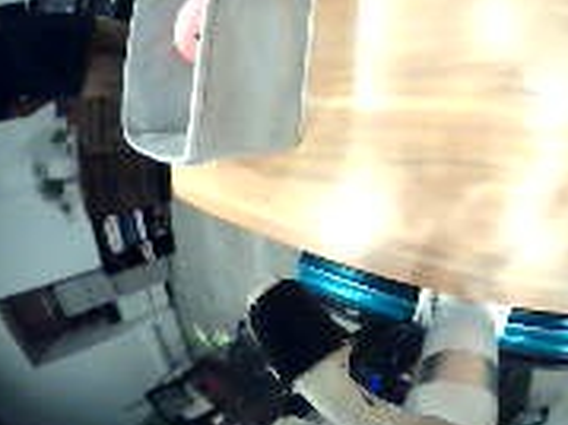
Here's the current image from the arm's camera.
The spot at pixel <493, 182> and the round wooden table located at <512, 106> sit about 7.7 centimetres from each other.
Weighing the pale grey rectangular container located at <242, 11> against the small pink toy located at <188, 20> for camera distance, the nearer is the pale grey rectangular container.
From the viewpoint of this photo, the round wooden table located at <512, 106> is 14.5 centimetres away.
Between the small pink toy located at <188, 20> and the pale grey rectangular container located at <242, 11>, the distance is 15.2 centimetres.
Along the camera's viewing axis, the spot at pixel <490, 147> is 17.1 centimetres out.
The spot at pixel <293, 207> is at a depth of 35.0 centimetres.
As far as I can tell, the spot at pixel <493, 182> is 17.9 centimetres from the camera.
Depth comparison of the spot at pixel <360, 309> and the spot at pixel <211, 290>: the farther is the spot at pixel <211, 290>.
